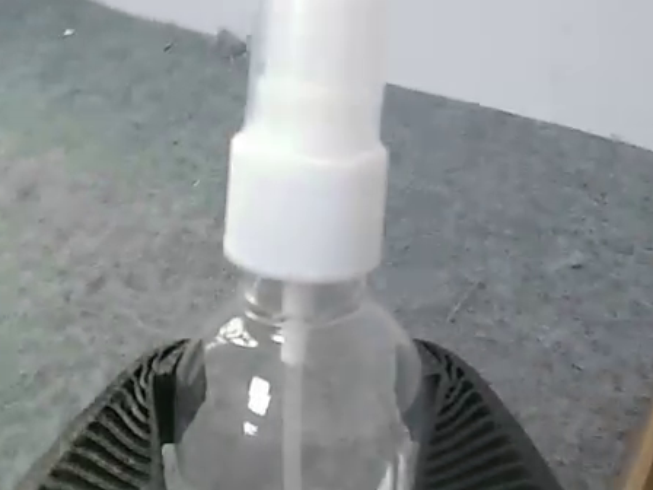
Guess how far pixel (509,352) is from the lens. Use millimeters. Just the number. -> 333
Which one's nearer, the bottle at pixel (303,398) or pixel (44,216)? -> bottle at pixel (303,398)
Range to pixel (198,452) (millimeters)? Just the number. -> 110
